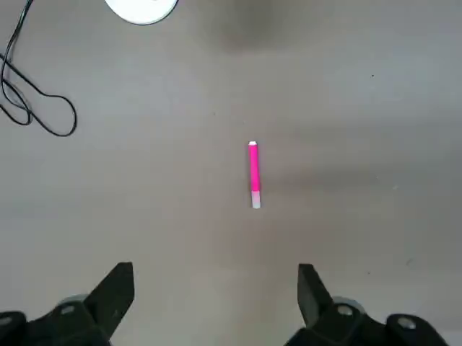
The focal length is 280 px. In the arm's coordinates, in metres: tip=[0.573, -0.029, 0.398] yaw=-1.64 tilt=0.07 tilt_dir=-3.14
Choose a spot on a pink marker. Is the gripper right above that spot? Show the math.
Pink marker: pixel (253, 144)
Where the gripper would land: (230, 162)
Error right in the picture ≈ 0.044 m
Error up in the picture ≈ 0.035 m
Picture right, in the arm's axes = (cos(yaw), sin(yaw)) = (cos(-1.64), sin(-1.64)) = (-0.069, -0.998)
Picture up, in the arm's axes = (-sin(yaw), cos(yaw)) = (0.998, -0.069)
Move = error right · picture right + error up · picture up = 0.044 · (-0.069, -0.998) + 0.035 · (0.998, -0.069) = (0.032, -0.046) m
Target = tip + move = (0.573, -0.029) + (0.032, -0.046) = (0.605, -0.075) m
Length of the move = √(0.032² + (-0.046)²) = 0.056 m
Lined up (within 0.02 m)? 0.056 ≥ 0.02, so no
